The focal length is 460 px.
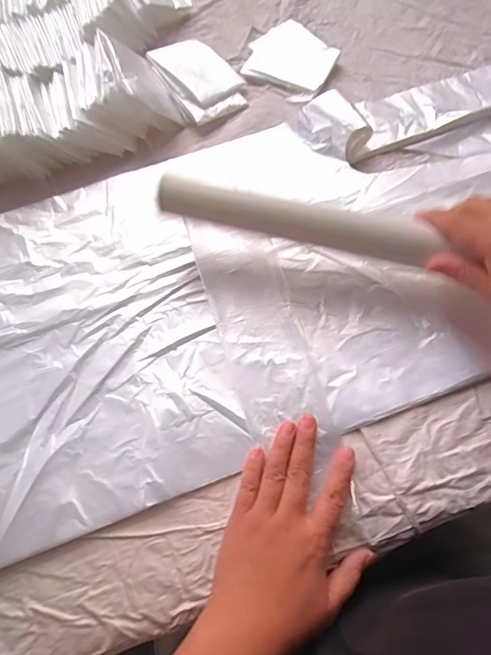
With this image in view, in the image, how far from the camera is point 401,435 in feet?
1.16

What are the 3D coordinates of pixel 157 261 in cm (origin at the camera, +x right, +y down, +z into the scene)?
(-8.0, -6.0, 41.9)

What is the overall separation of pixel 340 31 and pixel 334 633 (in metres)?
0.60

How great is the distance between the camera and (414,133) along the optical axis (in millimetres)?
458

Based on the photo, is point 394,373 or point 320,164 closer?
point 394,373

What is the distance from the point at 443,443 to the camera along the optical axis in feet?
1.14

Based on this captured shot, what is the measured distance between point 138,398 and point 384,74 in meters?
0.43

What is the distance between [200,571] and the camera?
0.33 m

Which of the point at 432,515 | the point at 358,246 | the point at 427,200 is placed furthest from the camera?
the point at 427,200

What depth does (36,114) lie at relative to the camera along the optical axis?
1.457 ft

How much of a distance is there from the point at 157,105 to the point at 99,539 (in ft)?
1.32

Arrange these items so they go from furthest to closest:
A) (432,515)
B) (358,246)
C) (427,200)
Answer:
(427,200)
(358,246)
(432,515)

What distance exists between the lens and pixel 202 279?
1.340 feet

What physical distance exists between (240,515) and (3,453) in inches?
7.49

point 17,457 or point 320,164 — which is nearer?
point 17,457

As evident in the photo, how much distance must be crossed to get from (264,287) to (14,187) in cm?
29.1

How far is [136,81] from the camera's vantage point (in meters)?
0.45

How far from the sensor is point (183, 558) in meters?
0.33

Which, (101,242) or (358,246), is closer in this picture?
(358,246)

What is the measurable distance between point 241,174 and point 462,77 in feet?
0.86

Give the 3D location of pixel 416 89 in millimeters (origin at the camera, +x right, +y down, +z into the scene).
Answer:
(179, -250, 481)

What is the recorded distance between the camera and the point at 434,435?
35.0 centimetres

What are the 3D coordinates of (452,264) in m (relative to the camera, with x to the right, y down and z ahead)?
(0.157, -0.048, 0.348)
